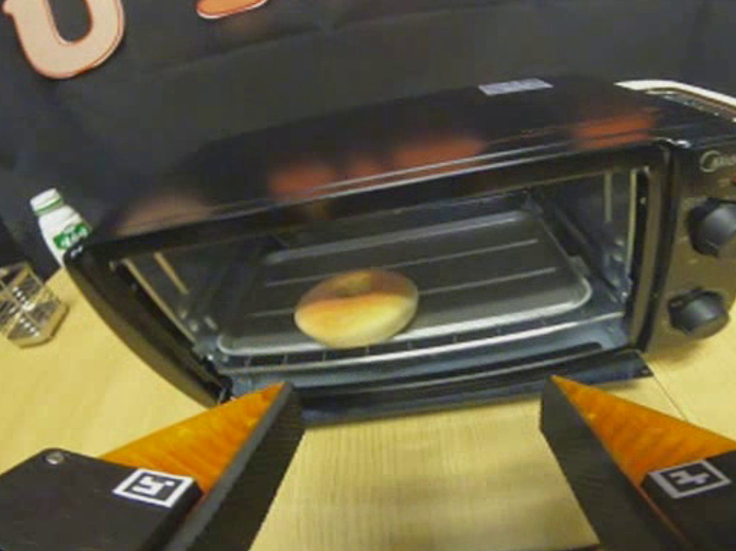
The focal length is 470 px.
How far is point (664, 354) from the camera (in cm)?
28.6
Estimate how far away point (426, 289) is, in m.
0.314
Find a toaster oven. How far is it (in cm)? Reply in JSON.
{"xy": [422, 196], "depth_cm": 20.7}
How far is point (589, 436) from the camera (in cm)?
10.6
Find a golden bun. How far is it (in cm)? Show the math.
Pixel: (357, 307)
Endpoints: (294, 319), (415, 298)
Size in pixels = sqrt((415 - 294)**2 + (319 - 298)**2) = 123 px
Real size ~ 7.3 cm
Depth = focal length * real size / size in pixels = 470 * 7.3 / 123 = 27.9 cm
